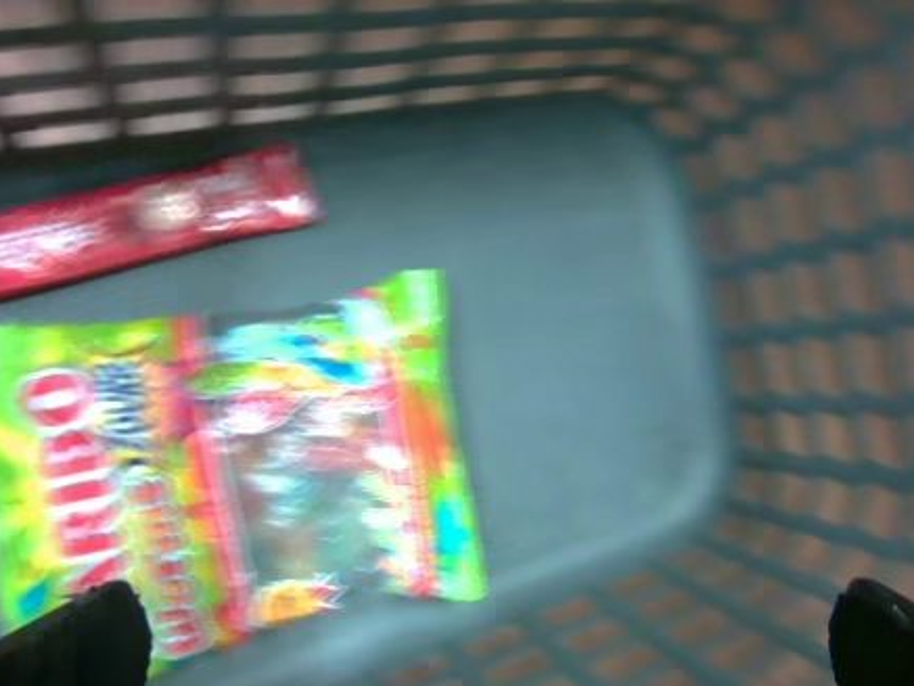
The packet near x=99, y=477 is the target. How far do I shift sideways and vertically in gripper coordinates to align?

143 mm left, then 67 mm down.

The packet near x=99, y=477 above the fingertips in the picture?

Yes.

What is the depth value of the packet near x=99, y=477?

243 mm.

